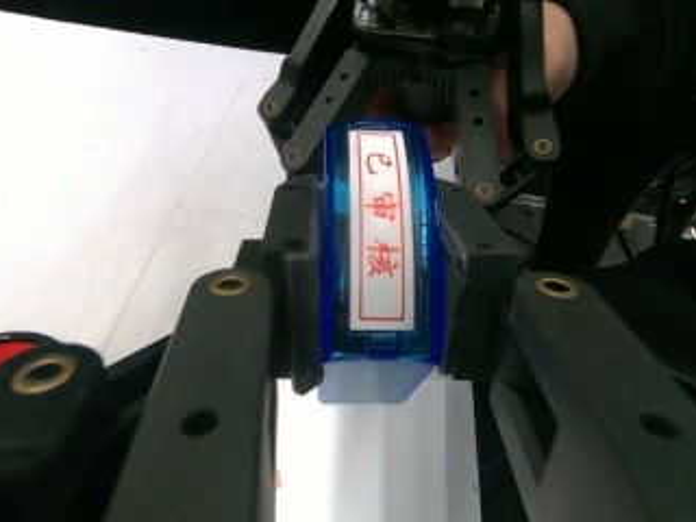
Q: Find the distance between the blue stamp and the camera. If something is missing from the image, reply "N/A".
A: 3.9 inches
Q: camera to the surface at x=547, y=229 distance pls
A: 17.5 inches
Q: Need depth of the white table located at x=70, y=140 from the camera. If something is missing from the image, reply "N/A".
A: 14.1 inches
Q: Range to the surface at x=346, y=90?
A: 6.4 inches
